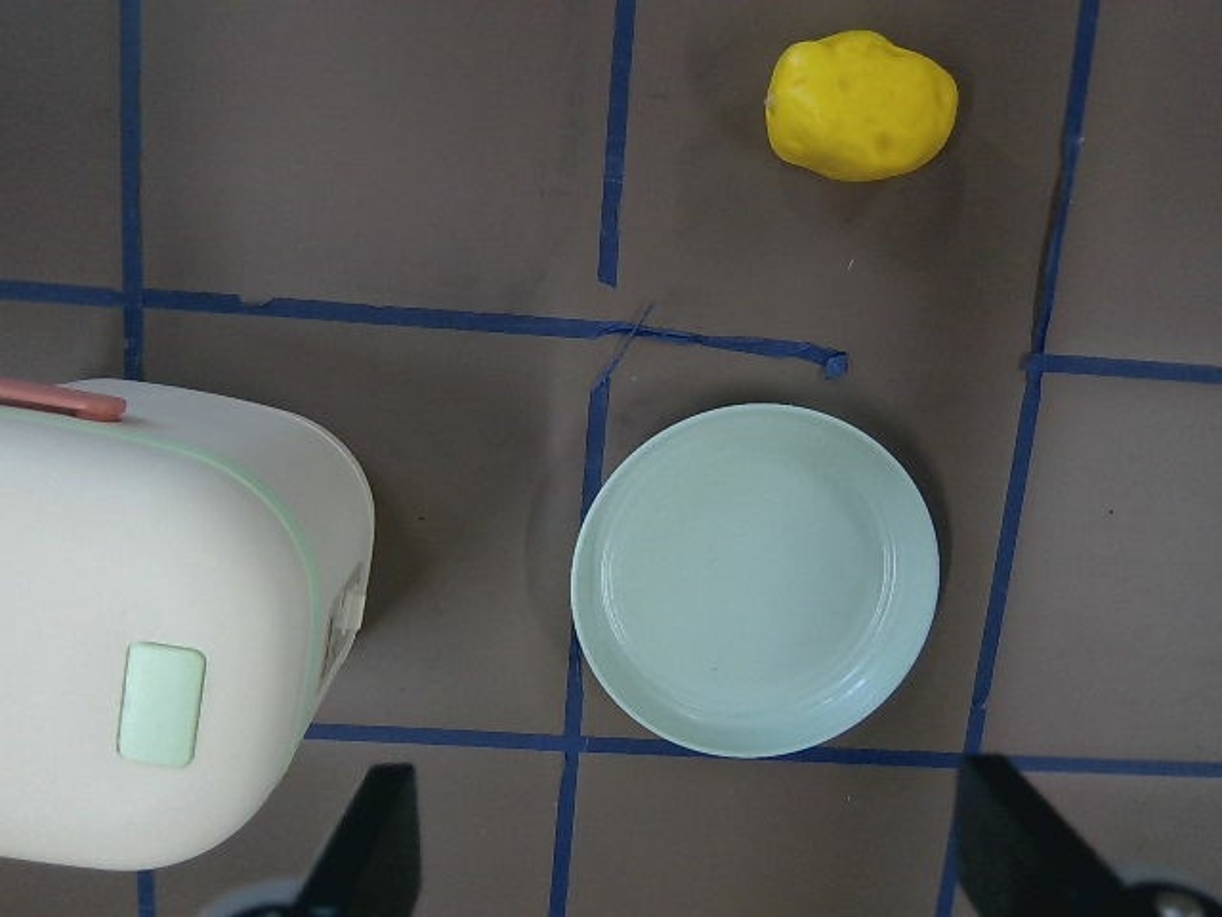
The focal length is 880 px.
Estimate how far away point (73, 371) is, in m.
0.464
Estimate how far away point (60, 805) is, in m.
0.311
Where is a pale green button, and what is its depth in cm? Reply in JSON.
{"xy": [163, 686], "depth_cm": 30.5}
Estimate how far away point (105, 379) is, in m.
0.466
